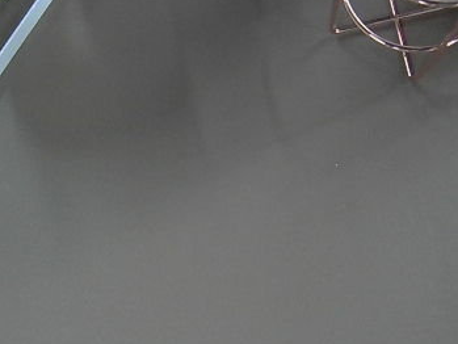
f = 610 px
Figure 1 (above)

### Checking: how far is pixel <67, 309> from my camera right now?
The camera is 39.5 centimetres from pixel <67, 309>.

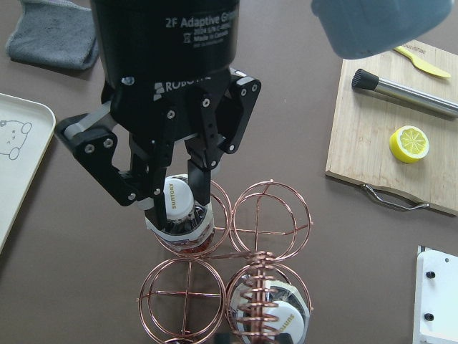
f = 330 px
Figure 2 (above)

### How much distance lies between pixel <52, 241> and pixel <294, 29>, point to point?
Approximately 54.1 centimetres.

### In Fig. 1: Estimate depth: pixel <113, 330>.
Around 39.0 centimetres.

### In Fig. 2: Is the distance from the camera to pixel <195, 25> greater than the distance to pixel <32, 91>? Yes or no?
no

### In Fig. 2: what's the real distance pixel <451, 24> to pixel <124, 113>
Roughly 78.8 centimetres in a straight line.

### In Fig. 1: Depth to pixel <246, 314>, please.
Roughly 38.6 centimetres.

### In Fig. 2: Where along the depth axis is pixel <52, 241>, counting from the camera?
43.8 centimetres, roughly.

